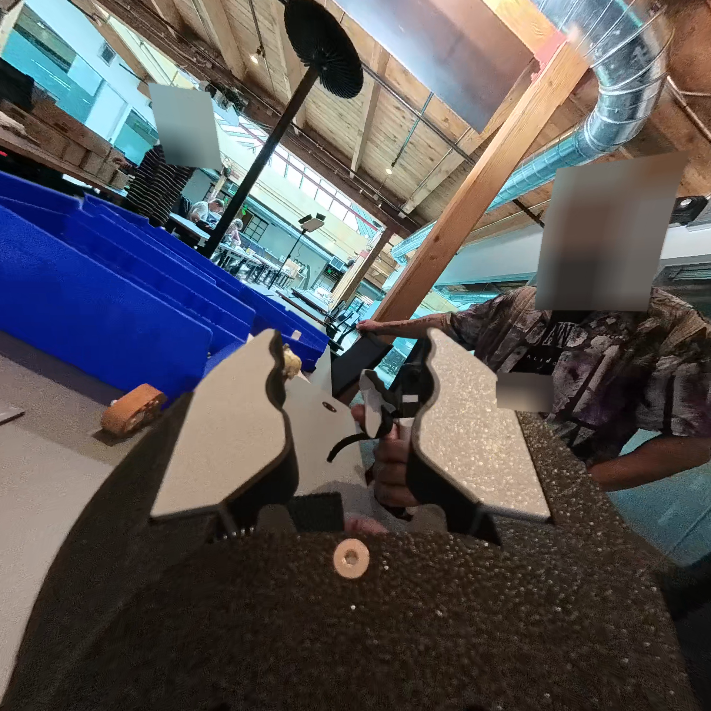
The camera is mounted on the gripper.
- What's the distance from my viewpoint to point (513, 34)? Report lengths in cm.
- 177.2 centimeters
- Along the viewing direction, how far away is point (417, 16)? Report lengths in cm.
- 172.2 centimeters
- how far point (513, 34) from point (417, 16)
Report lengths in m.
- 0.584 meters
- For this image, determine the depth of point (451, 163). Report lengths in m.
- 3.711 meters
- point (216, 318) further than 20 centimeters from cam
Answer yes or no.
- Yes
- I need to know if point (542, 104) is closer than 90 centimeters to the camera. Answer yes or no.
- No
